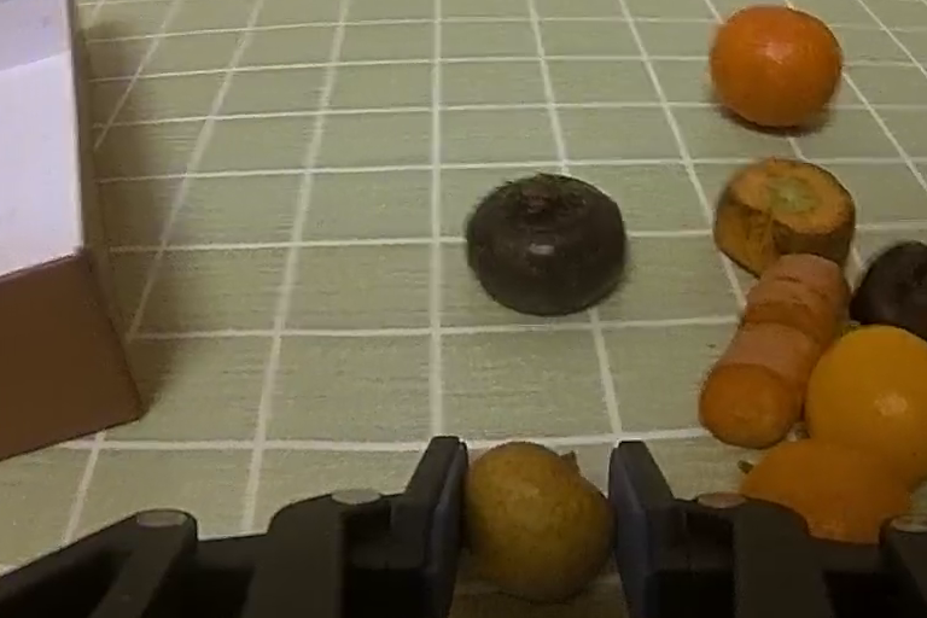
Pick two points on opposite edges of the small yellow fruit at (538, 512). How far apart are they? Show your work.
Actual size ≈ 2.4 cm
Edge pixels: (538, 444), (538, 601)
Size in pixels = 601 − 444 = 157 px
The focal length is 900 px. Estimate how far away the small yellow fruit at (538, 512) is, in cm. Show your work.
Distance = focal length × actual size / size in pixels = 900 × 2.4 / 157 = 13.8 cm
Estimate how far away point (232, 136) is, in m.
0.275
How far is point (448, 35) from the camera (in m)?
0.333
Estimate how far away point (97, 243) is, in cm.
17.1
